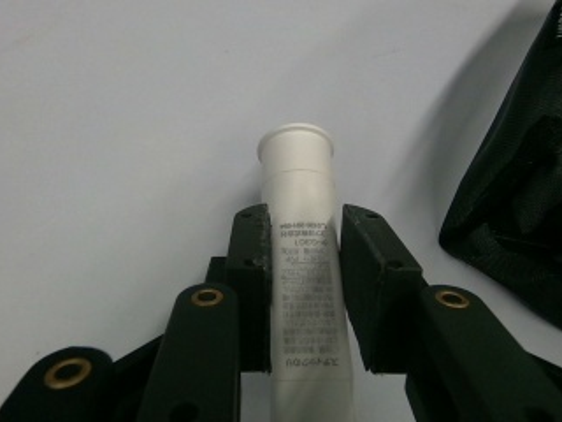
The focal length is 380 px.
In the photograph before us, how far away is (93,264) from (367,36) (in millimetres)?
178

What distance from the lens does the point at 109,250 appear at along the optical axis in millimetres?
140

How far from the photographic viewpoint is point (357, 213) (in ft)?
0.316

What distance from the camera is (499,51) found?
0.207 meters

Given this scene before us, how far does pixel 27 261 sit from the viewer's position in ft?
0.448

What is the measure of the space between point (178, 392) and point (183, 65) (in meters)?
0.176

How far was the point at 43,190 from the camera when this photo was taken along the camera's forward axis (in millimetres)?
152

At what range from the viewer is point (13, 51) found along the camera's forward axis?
0.192m

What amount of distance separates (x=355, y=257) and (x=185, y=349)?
45 mm

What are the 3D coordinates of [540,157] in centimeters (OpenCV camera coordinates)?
(7.0, -1.4, 10.4)

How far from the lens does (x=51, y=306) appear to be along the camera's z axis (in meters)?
0.129

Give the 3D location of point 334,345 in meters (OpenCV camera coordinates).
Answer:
(0.012, 0.031, 0.087)

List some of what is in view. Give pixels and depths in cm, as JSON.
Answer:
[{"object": "white tube", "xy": [302, 264], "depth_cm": 9.6}]

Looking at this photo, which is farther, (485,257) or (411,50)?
(411,50)

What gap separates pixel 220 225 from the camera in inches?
5.81

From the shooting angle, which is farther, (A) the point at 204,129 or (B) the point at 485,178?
(A) the point at 204,129

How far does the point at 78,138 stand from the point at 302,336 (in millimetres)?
137

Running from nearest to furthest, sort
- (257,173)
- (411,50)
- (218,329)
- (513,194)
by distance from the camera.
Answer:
(218,329) → (513,194) → (257,173) → (411,50)
